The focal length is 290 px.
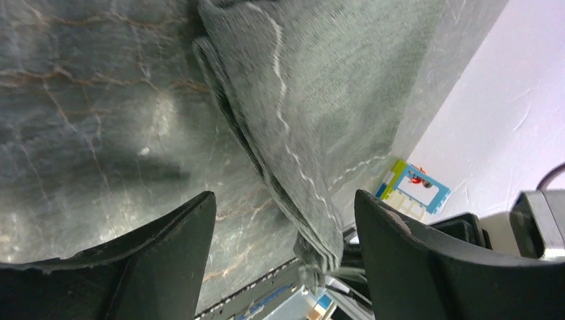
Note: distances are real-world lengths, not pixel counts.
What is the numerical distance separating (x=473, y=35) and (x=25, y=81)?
64.0cm

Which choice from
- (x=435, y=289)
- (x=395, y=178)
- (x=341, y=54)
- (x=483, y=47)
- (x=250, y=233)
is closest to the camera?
(x=435, y=289)

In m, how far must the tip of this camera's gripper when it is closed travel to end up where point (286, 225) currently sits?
0.158

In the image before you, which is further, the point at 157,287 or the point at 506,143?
the point at 506,143

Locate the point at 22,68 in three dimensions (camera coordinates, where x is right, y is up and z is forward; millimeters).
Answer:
(-70, 24, 75)

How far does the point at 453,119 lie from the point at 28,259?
817 millimetres

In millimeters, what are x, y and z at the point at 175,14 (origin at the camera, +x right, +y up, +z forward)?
(-38, 50, 98)

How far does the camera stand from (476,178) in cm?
70.2

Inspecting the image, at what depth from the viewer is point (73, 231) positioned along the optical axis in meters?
0.112

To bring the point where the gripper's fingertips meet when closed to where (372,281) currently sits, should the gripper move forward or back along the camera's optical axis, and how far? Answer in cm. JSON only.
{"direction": "back", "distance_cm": 3.3}

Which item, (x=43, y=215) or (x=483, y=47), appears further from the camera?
(x=483, y=47)

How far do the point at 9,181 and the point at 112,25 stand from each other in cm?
5.7

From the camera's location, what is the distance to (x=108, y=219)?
0.122m

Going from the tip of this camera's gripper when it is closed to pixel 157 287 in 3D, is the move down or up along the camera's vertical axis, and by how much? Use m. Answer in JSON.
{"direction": "down", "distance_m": 0.017}

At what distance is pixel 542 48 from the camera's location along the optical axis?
0.638m

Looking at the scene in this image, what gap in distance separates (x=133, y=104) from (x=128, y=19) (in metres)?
0.029

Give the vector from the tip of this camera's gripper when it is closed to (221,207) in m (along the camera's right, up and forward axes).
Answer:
(-0.040, -0.011, 0.036)

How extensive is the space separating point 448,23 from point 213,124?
14.02 inches

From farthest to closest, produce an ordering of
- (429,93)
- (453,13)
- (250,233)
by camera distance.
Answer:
(429,93) → (453,13) → (250,233)

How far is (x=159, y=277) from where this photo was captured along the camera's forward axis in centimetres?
8.3

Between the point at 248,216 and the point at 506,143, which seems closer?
the point at 248,216

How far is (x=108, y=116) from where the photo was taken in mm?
99

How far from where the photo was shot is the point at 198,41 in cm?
10.7

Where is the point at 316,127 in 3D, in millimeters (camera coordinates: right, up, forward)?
(22, 25, 213)

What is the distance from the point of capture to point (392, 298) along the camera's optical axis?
0.312 feet

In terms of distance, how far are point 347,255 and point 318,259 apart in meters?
0.036

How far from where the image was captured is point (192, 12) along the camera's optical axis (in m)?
0.102
